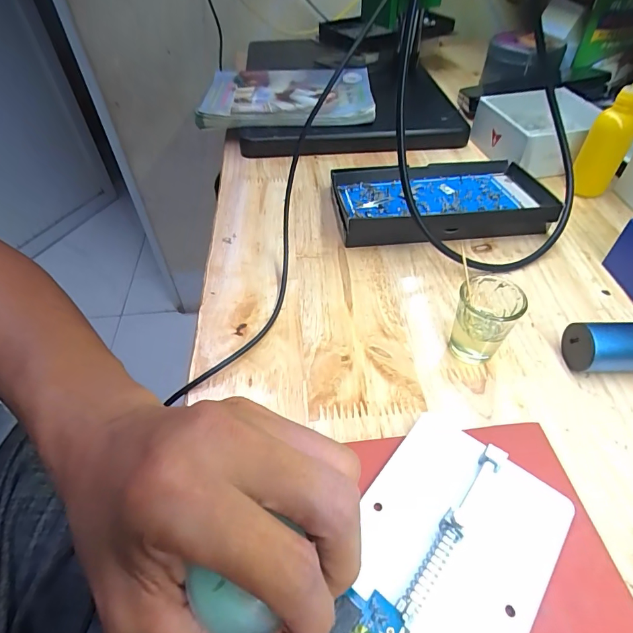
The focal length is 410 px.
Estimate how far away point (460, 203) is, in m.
0.340
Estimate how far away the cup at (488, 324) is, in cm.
24.8
